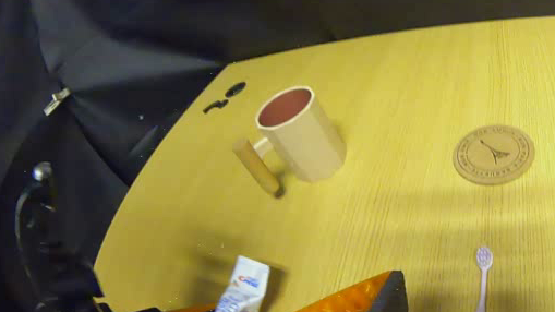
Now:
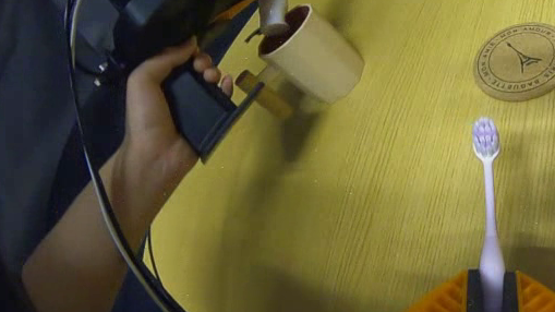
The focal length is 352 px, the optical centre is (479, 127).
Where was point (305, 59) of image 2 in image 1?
[302, 139]
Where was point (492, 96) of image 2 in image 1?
[472, 181]
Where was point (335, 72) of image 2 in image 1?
[323, 154]
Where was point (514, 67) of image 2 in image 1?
[488, 159]
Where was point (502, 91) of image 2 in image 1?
[480, 177]
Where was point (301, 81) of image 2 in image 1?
[295, 159]
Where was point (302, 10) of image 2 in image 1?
[303, 93]
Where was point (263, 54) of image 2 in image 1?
[263, 128]
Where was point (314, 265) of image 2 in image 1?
out of view
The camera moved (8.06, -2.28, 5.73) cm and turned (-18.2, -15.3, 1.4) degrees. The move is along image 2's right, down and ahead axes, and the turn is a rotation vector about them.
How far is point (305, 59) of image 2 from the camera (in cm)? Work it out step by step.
Match in image 1: (302, 139)
Lens distortion: too large to triangulate
Depth ≈ 31.9 cm
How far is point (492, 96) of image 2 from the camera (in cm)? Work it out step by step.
Match in image 1: (472, 181)
Lens distortion: too large to triangulate
Depth ≈ 30.5 cm
